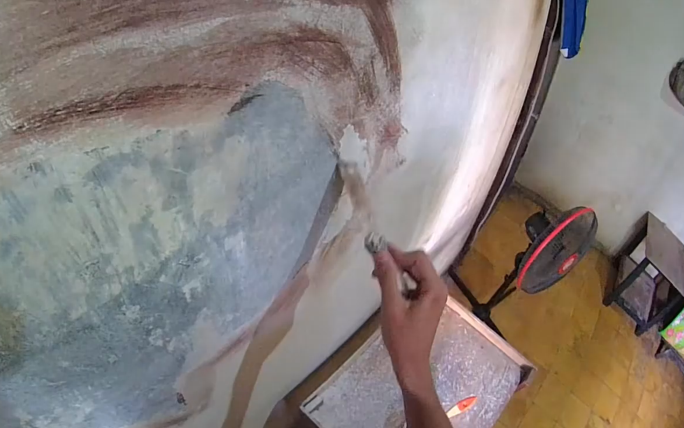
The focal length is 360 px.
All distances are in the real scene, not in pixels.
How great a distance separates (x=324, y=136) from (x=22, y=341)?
324 mm

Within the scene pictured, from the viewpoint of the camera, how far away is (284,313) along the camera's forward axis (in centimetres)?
51.3

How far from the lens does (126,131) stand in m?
0.18

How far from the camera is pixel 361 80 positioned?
0.34m

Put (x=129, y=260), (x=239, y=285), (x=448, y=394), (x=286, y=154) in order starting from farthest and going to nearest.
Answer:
(x=448, y=394), (x=239, y=285), (x=286, y=154), (x=129, y=260)

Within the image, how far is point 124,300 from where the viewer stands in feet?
0.80

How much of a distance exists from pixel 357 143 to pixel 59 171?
31.1cm

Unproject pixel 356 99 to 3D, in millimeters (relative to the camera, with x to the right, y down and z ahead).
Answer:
(18, -117, 357)

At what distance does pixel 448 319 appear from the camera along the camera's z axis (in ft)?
3.28

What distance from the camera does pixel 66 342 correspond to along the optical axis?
0.686ft

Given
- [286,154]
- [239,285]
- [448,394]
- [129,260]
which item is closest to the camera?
[129,260]

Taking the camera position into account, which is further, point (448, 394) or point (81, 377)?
point (448, 394)

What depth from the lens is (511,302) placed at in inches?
72.10

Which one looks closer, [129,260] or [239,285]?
[129,260]

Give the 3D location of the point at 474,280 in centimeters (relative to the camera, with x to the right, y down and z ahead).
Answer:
(76.1, 36.0, 191.0)

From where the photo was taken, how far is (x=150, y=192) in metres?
0.22

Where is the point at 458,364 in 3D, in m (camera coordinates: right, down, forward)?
(0.343, 0.409, 0.904)

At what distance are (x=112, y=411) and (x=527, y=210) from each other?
2545 mm

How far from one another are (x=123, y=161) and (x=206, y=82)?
7.3 cm

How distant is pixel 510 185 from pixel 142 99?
2.59 m

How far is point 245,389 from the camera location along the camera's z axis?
58.2cm

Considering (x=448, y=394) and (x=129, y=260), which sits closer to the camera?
(x=129, y=260)

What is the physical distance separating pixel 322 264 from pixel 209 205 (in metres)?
0.27
